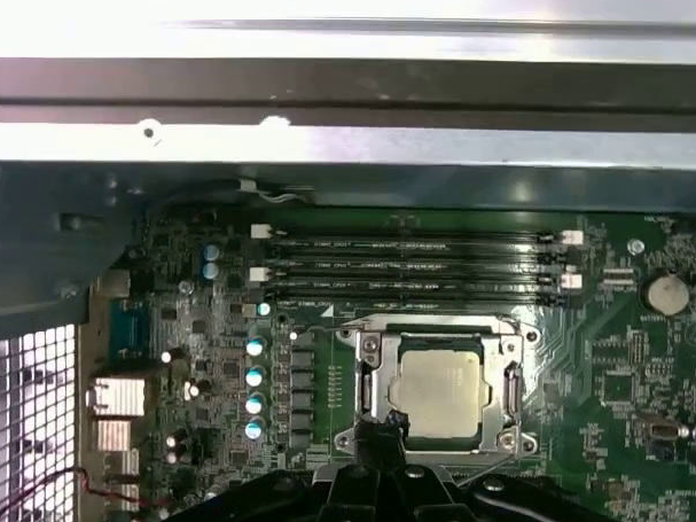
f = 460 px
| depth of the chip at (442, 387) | 223 mm |
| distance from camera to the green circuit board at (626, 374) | 230 mm |
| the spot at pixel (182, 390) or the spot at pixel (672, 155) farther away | The spot at pixel (182, 390) |
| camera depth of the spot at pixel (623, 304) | 230 mm |
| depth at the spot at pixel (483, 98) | 80 mm |
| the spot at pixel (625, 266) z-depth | 230 mm |
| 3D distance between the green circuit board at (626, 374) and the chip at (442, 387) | 97 mm |
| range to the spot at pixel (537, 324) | 231 mm |
